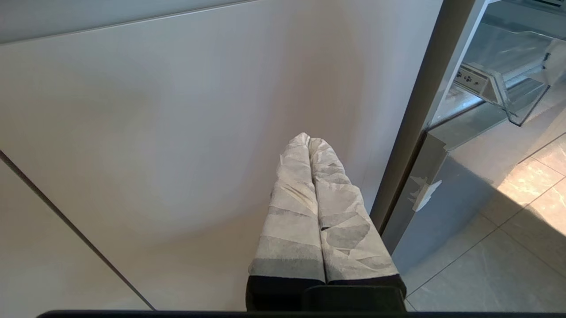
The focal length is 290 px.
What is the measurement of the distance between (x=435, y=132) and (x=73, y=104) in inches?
23.05

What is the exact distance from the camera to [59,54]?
0.700 feet

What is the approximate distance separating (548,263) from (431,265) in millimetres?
507

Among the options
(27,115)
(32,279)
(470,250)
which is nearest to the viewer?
(27,115)

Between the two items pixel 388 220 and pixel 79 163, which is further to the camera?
pixel 388 220

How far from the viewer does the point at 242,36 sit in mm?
279

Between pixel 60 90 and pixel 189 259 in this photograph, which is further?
pixel 189 259

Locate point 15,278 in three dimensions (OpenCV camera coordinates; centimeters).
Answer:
(-29.8, 13.0, 31.7)

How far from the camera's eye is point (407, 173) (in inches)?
26.53

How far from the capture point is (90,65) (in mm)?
228

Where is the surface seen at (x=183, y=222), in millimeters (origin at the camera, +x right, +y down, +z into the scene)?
(-141, 86, 405)

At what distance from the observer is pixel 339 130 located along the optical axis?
46.4 centimetres

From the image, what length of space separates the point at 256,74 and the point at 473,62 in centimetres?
43.7

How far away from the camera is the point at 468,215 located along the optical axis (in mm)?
1144

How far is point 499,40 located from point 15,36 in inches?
26.02

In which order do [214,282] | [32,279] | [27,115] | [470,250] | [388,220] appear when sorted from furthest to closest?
[470,250]
[388,220]
[214,282]
[32,279]
[27,115]

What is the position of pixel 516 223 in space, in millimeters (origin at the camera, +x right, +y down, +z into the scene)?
(1115, 300, 1362)

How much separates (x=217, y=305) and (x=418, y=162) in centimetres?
54.9

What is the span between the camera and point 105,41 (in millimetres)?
223

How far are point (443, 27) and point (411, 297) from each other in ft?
3.384

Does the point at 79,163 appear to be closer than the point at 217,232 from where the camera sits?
Yes

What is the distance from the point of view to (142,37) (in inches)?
9.24

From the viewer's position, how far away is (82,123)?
0.252 m
